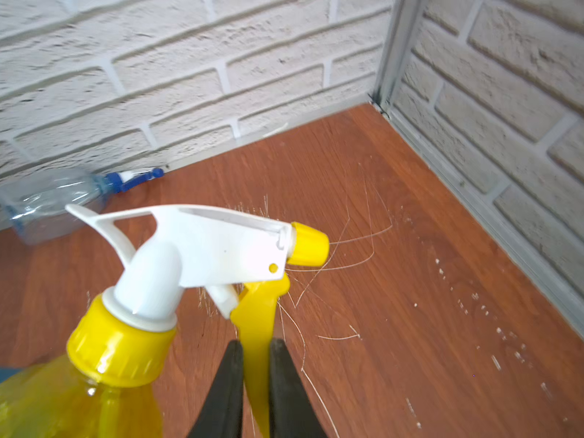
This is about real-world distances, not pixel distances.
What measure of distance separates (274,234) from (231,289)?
28 millimetres

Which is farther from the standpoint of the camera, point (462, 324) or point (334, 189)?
point (334, 189)

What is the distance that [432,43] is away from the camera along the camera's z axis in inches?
13.88

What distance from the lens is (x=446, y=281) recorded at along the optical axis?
0.310 metres

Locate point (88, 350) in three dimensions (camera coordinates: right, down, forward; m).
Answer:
(-0.069, 0.042, 0.075)

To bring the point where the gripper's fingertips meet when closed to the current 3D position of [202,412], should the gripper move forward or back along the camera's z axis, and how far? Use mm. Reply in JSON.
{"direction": "back", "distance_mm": 34}

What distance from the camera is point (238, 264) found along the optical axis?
98 mm

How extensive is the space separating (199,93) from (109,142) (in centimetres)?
15.9

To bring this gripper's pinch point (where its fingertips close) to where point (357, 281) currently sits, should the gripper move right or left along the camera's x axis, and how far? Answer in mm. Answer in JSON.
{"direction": "right", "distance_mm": 88}

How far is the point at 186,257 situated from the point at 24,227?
39.5 centimetres

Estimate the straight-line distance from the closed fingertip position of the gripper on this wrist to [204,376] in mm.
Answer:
212

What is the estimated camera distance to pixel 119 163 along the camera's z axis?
0.378 m

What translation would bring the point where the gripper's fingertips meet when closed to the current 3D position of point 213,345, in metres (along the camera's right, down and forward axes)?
(-0.078, 0.085, 0.177)

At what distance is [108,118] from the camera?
0.323 m

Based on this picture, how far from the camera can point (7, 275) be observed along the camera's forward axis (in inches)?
12.42

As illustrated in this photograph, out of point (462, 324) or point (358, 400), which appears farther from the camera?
point (462, 324)

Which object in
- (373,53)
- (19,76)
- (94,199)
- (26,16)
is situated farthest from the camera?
(373,53)

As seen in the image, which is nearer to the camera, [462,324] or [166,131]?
[462,324]

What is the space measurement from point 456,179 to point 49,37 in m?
0.535

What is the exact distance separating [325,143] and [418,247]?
20.9 cm

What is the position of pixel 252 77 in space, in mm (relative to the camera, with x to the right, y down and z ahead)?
(-65, -206, 374)

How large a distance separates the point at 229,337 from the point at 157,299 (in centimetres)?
21.7

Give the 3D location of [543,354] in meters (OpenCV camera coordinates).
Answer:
(0.235, 0.120, 0.274)

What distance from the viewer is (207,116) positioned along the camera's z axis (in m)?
0.388

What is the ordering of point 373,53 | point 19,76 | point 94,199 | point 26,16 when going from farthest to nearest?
point 373,53
point 94,199
point 19,76
point 26,16

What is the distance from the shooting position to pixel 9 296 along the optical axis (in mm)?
300

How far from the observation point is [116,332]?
0.078m
